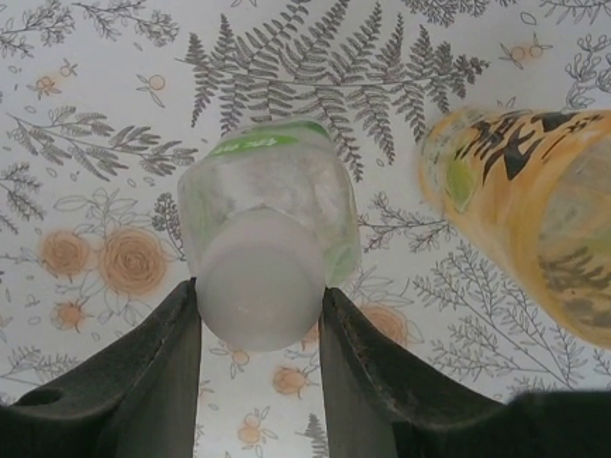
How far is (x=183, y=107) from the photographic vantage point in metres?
0.301

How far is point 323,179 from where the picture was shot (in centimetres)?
16.8

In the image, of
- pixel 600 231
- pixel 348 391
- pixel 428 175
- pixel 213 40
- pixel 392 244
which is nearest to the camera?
pixel 348 391

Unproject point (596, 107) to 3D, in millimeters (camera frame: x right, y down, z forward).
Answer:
(151, -63, 296)

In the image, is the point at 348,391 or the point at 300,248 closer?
the point at 348,391

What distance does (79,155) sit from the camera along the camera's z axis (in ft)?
1.011

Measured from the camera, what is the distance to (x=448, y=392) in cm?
7.9

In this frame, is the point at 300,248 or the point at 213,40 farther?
the point at 213,40

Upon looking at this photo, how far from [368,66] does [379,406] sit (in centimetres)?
24.9

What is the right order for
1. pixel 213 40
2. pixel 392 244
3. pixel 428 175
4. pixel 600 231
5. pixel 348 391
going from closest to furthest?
pixel 348 391 < pixel 600 231 < pixel 428 175 < pixel 213 40 < pixel 392 244

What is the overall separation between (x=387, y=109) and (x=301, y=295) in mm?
189

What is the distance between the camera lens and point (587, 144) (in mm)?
134

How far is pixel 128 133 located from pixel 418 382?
261mm

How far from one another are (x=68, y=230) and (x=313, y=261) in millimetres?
231

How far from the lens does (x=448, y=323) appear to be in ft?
1.059

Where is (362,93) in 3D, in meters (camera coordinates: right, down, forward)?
(0.030, -0.072, 0.297)

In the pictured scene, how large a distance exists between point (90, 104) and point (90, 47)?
31 mm

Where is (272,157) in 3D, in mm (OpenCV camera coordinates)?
(-10, -21, 164)

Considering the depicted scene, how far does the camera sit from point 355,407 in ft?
0.292

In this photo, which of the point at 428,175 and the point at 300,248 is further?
the point at 428,175

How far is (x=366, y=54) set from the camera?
29.3 cm

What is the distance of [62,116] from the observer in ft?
0.996
